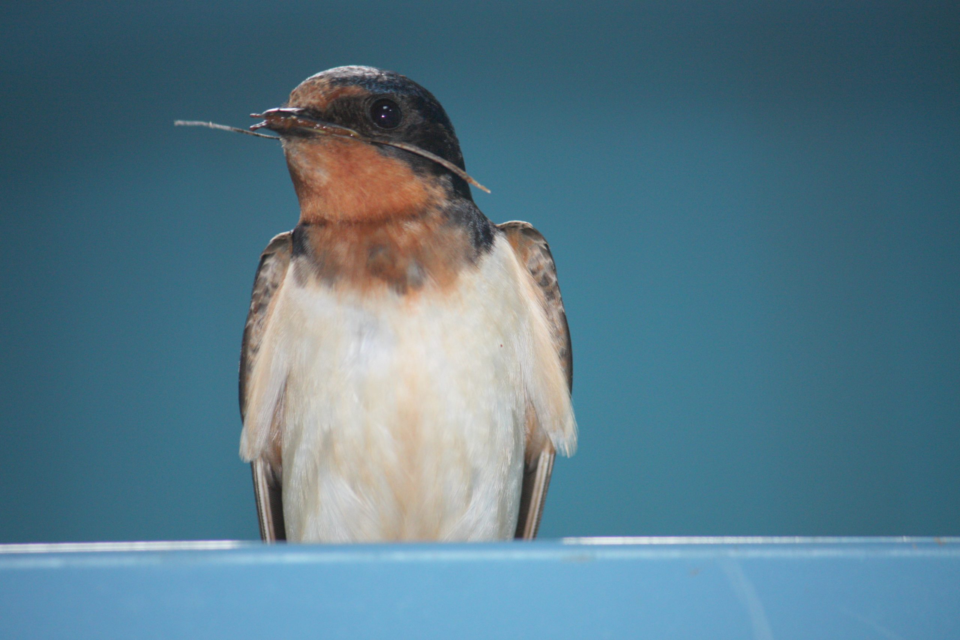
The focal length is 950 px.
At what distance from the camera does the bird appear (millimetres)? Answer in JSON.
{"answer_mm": 133}
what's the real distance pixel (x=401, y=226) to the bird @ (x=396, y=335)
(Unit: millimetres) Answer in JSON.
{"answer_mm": 16}
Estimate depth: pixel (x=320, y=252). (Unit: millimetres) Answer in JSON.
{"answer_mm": 136}
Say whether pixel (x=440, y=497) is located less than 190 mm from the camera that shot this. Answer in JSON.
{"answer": true}
